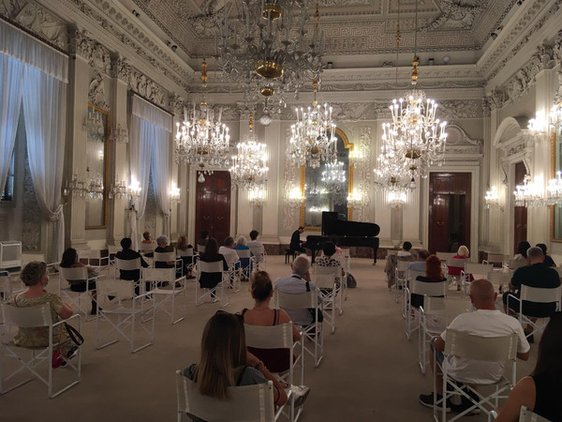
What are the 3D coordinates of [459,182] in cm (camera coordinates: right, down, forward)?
(610, -98, 1398)

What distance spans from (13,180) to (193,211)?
759cm

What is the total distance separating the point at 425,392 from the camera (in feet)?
11.7

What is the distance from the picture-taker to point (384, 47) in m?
13.8

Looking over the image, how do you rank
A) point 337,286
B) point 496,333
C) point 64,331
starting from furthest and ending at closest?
1. point 337,286
2. point 64,331
3. point 496,333

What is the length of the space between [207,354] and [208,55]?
14530mm

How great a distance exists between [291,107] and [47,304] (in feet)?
40.4

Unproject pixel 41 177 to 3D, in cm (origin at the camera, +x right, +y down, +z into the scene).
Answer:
(-466, -65, 797)

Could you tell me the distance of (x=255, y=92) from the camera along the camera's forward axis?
6828mm

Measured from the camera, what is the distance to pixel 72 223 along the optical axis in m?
8.73

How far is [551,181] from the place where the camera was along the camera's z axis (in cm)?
782

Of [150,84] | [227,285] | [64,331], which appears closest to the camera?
[64,331]

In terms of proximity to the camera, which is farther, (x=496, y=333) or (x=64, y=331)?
(x=64, y=331)

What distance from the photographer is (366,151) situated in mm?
14328

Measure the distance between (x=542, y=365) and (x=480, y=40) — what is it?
13977 millimetres

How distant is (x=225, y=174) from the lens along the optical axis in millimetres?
15242

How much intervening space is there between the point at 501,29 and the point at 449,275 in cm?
745

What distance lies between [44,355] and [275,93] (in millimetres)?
5251

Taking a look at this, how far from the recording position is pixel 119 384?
357 cm

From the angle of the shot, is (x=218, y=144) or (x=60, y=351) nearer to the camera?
(x=60, y=351)

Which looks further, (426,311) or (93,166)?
(93,166)

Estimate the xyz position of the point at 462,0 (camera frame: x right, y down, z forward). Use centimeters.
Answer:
(542, -629, 1224)

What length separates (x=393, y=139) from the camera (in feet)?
29.8
